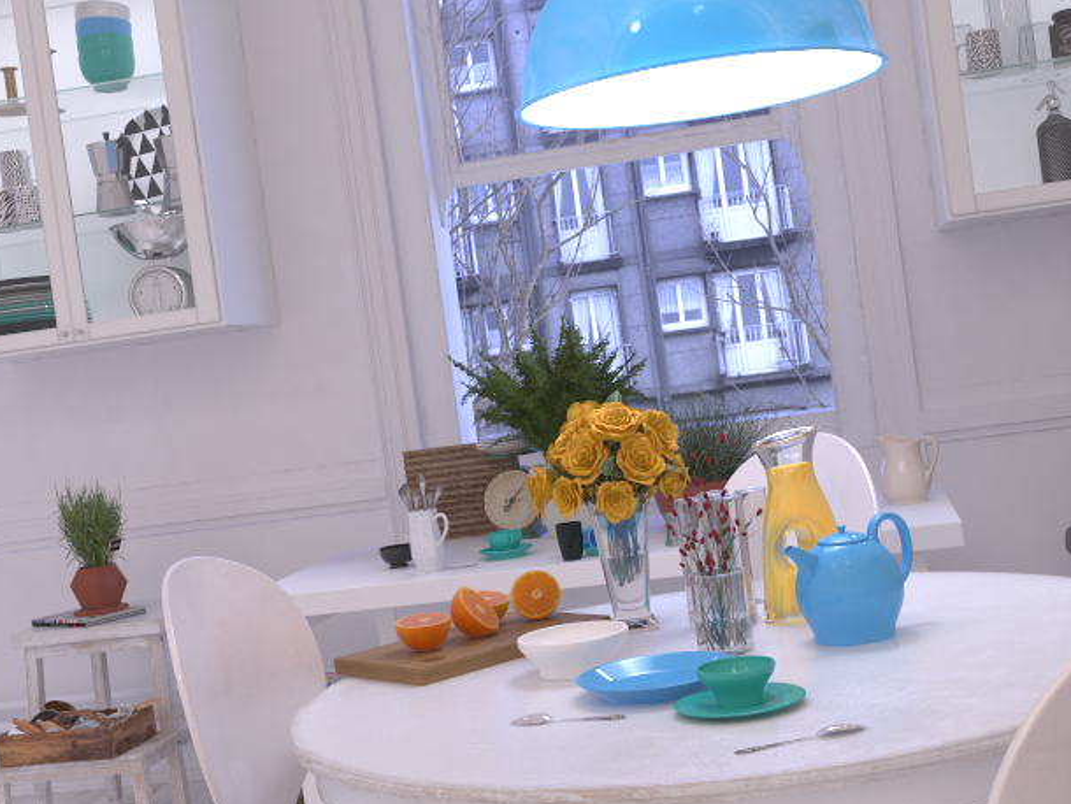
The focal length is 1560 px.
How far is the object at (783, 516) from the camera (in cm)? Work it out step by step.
Endpoints: (786, 430), (799, 621)
Physical span ≈ 27.1 cm
Span in the image = √((799 − 786)² + (621 − 430)²) = 191 px
Depth = focal length × physical span / span in the image = 1560 × 27.1 / 191 = 221.3 cm
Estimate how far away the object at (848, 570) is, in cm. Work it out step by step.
Endpoints: (875, 514), (875, 641)
Physical span ≈ 16.6 cm
Span in the image = 641 − 514 = 127 px
Depth = focal length × physical span / span in the image = 1560 × 16.6 / 127 = 203.9 cm
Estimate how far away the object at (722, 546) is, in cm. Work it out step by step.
Endpoints: (750, 486), (750, 621)
Physical span ≈ 19.5 cm
Span in the image = 621 − 486 = 135 px
Depth = focal length × physical span / span in the image = 1560 × 19.5 / 135 = 225.3 cm
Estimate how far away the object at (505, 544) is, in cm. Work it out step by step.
Endpoints: (481, 554), (528, 544)
Physical span ≈ 10.8 cm
Span in the image = √((528 − 481)² + (554 − 544)²) = 48 px
Depth = focal length × physical span / span in the image = 1560 × 10.8 / 48 = 351.0 cm
